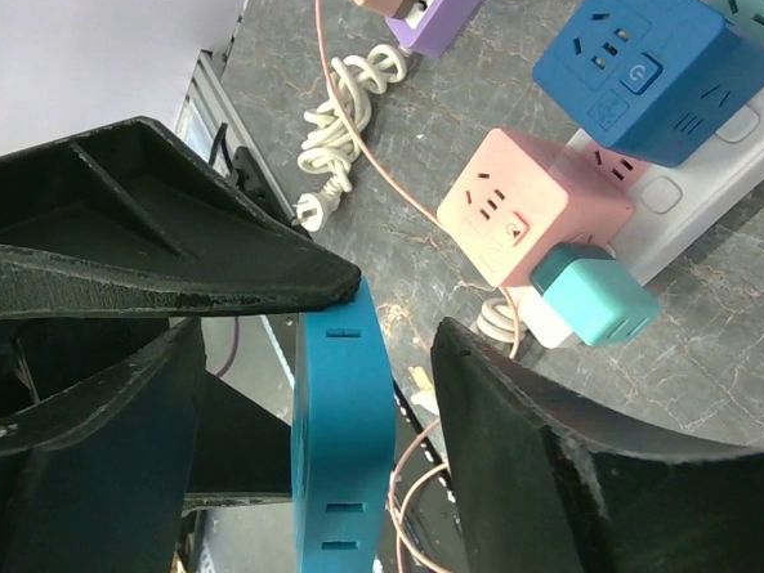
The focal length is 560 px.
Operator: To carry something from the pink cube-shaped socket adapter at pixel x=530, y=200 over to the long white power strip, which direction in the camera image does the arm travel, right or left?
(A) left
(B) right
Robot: (B) right
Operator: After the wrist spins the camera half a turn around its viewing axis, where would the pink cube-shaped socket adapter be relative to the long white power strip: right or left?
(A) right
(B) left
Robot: (A) right
